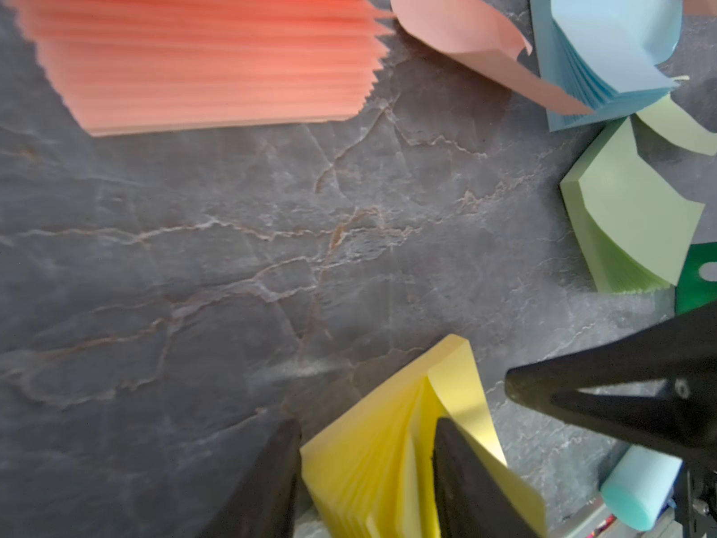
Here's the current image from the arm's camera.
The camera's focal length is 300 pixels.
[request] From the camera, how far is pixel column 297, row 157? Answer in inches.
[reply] 4.0 in.
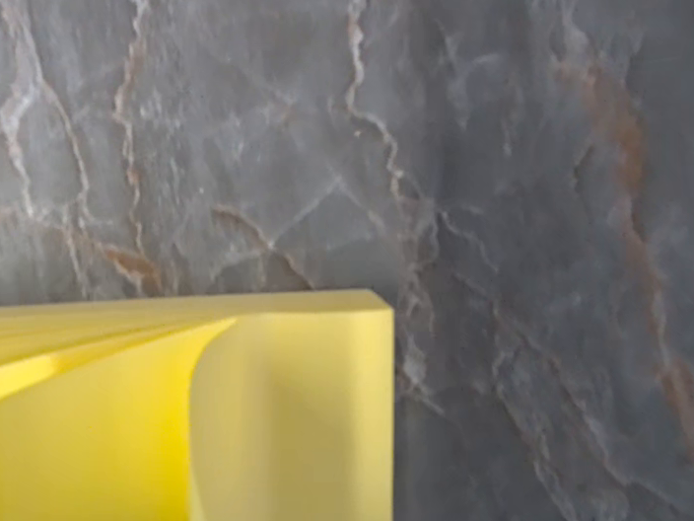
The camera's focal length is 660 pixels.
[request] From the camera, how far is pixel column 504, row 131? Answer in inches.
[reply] 4.9 in.
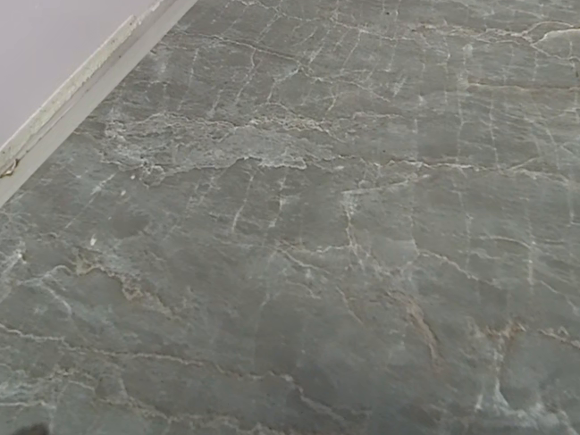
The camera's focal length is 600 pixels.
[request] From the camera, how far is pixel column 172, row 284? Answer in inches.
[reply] 9.1 in.
